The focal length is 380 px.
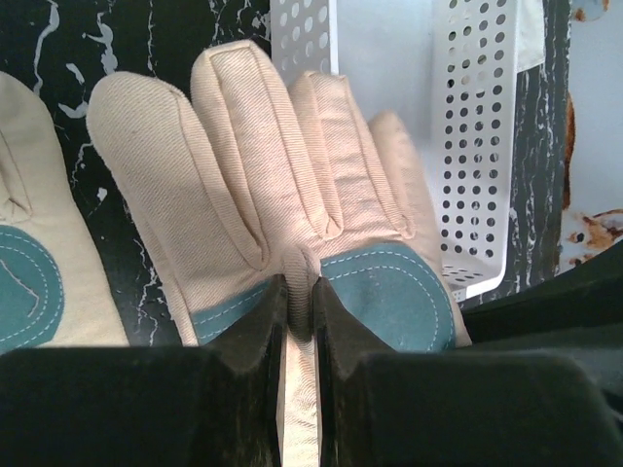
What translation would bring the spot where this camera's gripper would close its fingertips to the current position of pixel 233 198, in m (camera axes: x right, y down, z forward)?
(-0.027, -0.034, 0.001)

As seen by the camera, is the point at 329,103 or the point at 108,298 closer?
the point at 329,103

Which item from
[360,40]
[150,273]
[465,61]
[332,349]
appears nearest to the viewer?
[332,349]

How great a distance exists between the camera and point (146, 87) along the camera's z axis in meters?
0.132

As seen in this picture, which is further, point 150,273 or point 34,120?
point 150,273

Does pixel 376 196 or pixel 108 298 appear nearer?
pixel 376 196

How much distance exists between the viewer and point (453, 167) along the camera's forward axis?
38.0 centimetres

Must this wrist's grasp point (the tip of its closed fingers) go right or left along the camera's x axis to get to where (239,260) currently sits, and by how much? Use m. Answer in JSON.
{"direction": "left", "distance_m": 0.024}

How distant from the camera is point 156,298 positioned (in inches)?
9.72

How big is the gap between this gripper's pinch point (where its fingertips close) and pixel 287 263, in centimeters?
1.1

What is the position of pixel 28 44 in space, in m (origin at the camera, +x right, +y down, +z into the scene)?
(-0.145, -0.101, 0.198)

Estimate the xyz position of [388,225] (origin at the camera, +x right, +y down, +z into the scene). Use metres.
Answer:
(0.037, -0.005, 0.168)

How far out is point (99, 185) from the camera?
22.3 centimetres

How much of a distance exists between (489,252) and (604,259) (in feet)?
0.649

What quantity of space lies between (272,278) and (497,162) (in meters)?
0.290

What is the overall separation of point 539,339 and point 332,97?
0.134 meters

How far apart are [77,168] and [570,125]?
0.789 m

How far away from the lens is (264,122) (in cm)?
14.9

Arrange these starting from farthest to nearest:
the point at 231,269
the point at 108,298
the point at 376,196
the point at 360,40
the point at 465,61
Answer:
1. the point at 465,61
2. the point at 360,40
3. the point at 108,298
4. the point at 376,196
5. the point at 231,269

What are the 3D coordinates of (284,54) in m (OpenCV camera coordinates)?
(-0.013, -0.126, 0.263)

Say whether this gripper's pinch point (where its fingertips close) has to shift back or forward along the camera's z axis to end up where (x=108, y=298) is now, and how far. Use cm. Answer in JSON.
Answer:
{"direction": "forward", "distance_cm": 6.9}

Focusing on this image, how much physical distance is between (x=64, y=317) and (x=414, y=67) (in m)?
0.357

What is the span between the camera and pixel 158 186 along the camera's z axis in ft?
0.445

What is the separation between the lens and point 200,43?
9.92 inches

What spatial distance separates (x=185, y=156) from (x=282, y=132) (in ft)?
0.129

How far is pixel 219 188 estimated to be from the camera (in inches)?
5.59

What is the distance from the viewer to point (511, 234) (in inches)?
21.06
